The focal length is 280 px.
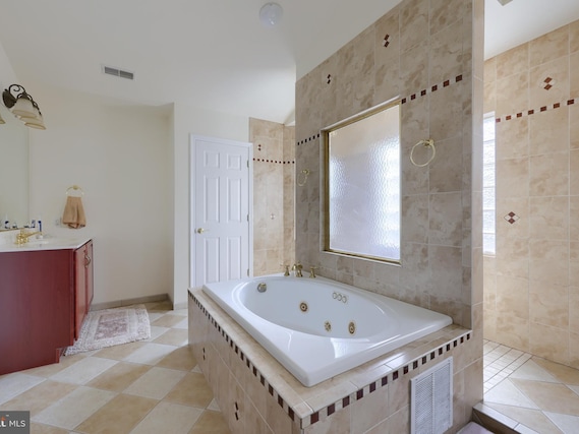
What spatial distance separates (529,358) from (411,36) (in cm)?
225

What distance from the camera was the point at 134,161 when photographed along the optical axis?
325cm

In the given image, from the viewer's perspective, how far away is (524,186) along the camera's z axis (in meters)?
2.03

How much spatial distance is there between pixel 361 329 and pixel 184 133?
2680mm

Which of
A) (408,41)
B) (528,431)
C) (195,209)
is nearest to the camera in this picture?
(528,431)

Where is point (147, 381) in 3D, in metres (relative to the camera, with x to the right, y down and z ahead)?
(-0.91, 1.05, 1.76)

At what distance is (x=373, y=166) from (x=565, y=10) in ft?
4.65

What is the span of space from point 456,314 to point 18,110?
3281 millimetres

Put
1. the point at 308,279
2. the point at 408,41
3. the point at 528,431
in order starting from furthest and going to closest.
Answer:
1. the point at 308,279
2. the point at 408,41
3. the point at 528,431

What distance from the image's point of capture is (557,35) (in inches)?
74.0

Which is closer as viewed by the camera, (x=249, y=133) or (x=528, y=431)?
(x=528, y=431)

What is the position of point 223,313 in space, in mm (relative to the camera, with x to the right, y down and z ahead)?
(-380, 552, 1587)

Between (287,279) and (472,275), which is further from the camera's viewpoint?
(287,279)

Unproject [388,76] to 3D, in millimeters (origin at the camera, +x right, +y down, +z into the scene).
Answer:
(616, -880, 1760)

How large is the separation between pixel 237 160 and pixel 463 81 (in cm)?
252

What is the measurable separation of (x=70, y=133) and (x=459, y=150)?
3546 millimetres

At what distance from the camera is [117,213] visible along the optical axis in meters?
3.15

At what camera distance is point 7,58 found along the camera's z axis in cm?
226

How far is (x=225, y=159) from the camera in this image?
11.0ft

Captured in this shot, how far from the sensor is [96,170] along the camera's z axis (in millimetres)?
3042

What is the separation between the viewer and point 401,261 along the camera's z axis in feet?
5.61

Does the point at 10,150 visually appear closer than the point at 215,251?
Yes

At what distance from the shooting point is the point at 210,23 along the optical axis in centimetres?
208
